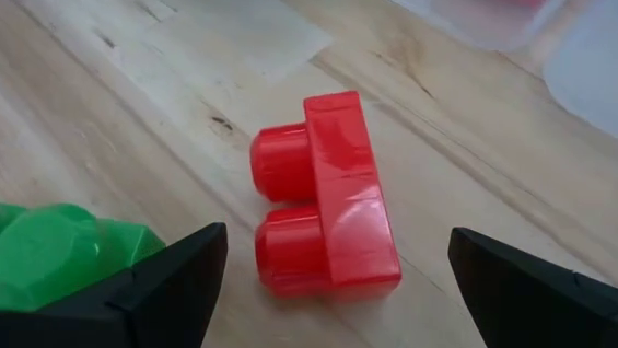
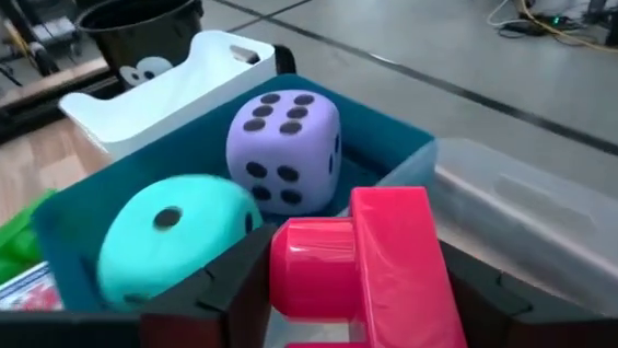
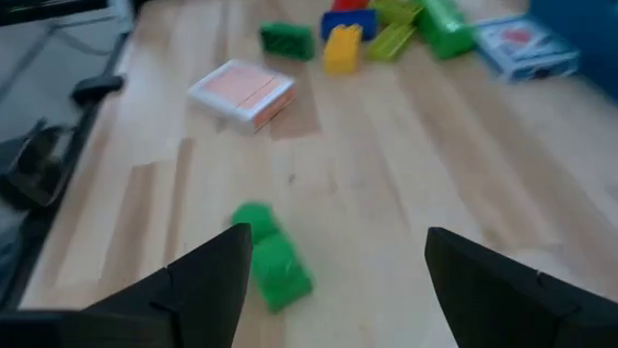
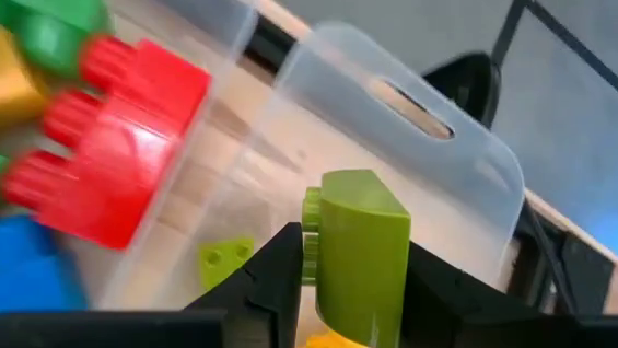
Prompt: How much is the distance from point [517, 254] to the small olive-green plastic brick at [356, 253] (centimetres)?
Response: 27.0 cm

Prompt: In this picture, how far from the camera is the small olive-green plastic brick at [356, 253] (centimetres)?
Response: 7.8 cm

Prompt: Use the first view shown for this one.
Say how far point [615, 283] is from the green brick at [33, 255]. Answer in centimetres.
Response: 18.0 cm

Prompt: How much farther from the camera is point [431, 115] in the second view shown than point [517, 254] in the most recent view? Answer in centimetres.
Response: 148.3 cm

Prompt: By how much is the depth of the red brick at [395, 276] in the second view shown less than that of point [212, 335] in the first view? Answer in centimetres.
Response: 3.8 cm

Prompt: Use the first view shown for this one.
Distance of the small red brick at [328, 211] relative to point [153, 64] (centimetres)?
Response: 11.9 cm

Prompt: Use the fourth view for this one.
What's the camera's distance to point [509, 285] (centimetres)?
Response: 28.5 cm

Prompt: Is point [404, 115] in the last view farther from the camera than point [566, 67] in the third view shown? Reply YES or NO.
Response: NO

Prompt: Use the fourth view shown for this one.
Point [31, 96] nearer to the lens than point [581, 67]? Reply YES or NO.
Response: YES

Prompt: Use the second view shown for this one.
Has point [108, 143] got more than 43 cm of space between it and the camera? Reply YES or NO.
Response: NO

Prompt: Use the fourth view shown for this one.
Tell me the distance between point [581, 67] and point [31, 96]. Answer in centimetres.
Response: 206.5 cm

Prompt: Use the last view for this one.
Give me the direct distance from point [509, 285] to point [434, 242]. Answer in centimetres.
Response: 8.8 cm

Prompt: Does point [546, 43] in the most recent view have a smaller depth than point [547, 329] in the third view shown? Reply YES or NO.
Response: NO

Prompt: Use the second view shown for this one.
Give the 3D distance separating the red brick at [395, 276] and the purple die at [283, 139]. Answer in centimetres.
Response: 18.8 cm

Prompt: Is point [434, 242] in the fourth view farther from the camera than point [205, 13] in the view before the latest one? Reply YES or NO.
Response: NO

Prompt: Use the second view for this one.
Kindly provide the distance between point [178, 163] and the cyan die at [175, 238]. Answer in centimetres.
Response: 13.6 cm

